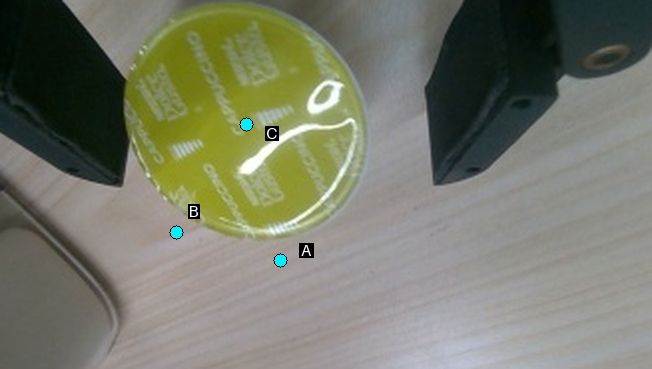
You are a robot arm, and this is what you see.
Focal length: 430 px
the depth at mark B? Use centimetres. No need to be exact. 16
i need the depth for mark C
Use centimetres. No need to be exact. 9
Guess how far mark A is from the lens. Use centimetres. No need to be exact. 16
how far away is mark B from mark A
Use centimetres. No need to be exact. 4
